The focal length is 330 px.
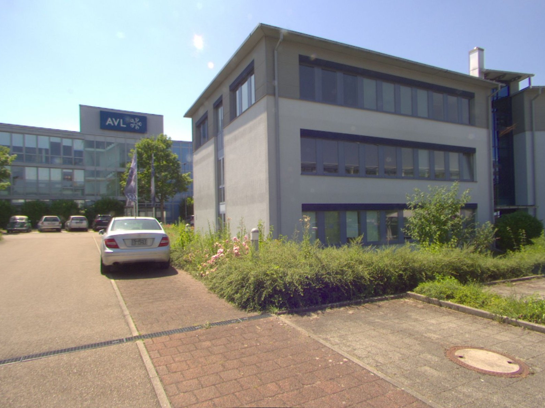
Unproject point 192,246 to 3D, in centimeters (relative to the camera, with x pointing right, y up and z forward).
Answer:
(-242, -122, 998)

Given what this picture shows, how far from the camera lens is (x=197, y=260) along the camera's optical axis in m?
8.69

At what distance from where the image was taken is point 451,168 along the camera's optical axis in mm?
20347

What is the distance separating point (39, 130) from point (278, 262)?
43.4m

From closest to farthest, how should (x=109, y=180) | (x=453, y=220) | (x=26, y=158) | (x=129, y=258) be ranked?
(x=129, y=258) < (x=453, y=220) < (x=26, y=158) < (x=109, y=180)

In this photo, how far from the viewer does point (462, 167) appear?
19.9 m

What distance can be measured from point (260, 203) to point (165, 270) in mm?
6707

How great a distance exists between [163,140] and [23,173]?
1622 centimetres

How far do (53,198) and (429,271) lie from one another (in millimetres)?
43104

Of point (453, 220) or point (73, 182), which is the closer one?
point (453, 220)

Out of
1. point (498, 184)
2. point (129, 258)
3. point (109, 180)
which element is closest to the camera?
point (129, 258)

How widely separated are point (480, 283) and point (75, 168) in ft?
144

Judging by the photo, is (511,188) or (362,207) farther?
(511,188)

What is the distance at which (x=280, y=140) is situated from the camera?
1439 cm

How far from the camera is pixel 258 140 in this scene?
593 inches

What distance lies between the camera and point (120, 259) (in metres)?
8.03

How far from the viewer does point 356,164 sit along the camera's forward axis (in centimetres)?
1644

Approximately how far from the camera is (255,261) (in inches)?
236

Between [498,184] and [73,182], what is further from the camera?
[73,182]

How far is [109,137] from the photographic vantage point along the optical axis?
4256cm

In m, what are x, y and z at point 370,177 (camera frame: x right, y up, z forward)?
(4.83, 1.27, 16.75)

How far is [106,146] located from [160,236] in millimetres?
39139

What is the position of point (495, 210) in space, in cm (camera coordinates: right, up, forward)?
(1360, -38, 2085)
